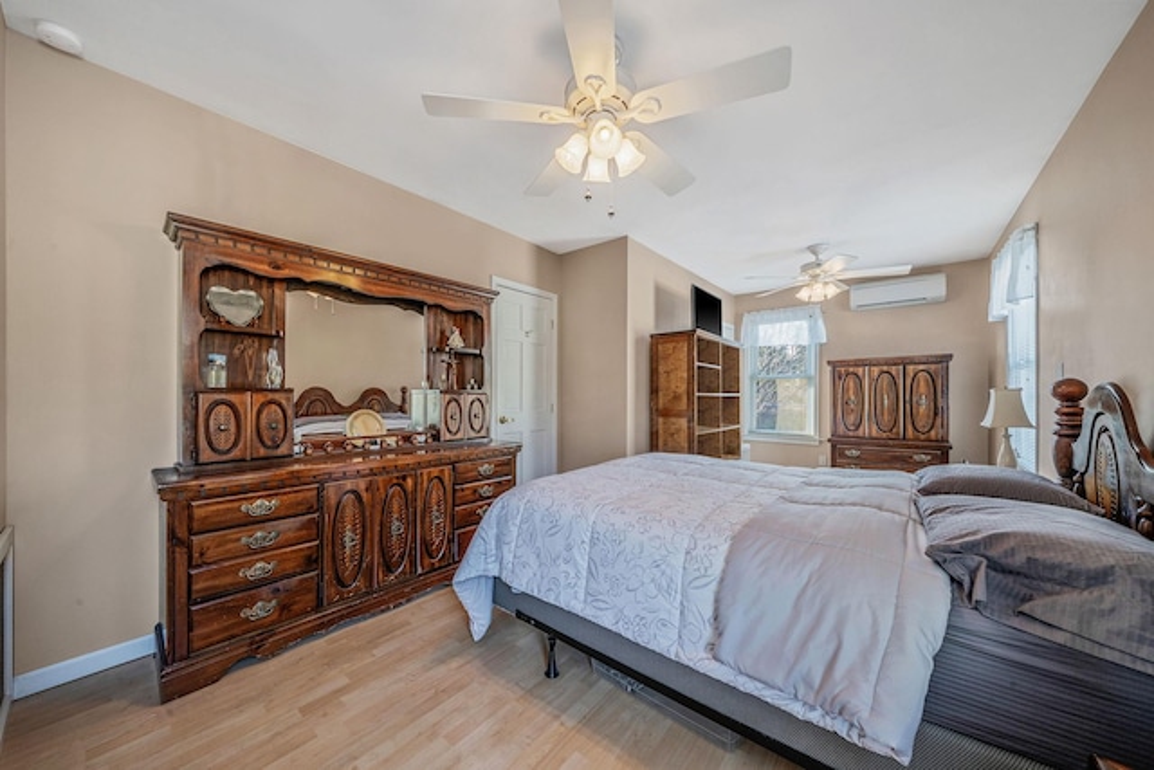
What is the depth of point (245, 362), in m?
2.320
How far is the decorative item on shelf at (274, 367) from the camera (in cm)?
235.7
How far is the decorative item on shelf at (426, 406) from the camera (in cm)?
305.9
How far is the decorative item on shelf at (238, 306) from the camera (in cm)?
221.3
